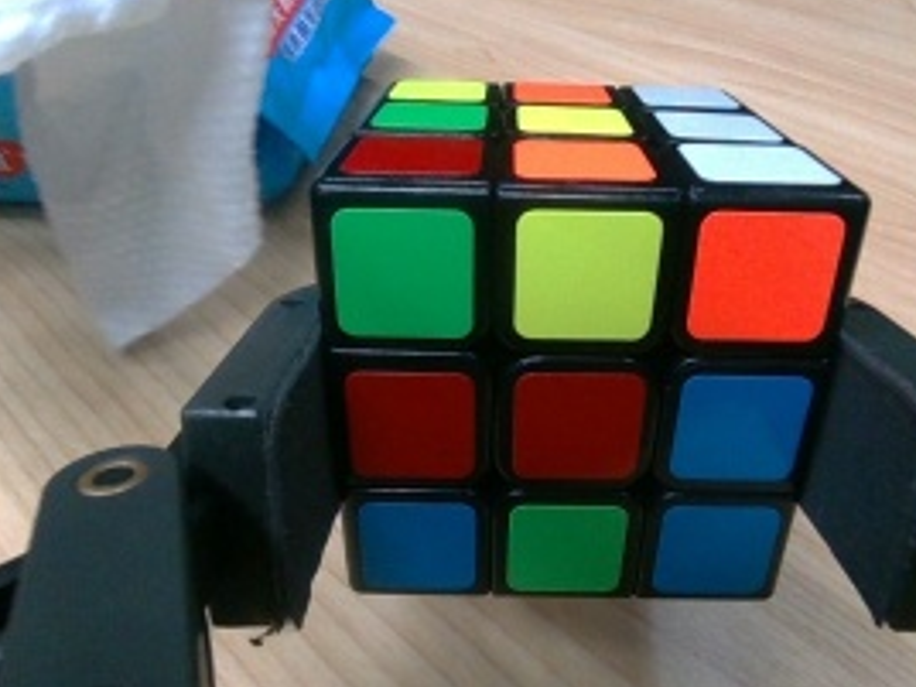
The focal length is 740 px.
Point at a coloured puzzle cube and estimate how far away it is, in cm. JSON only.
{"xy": [593, 240], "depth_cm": 6.8}
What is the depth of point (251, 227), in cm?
18.1
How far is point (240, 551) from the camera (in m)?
0.063
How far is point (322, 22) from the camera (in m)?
0.257
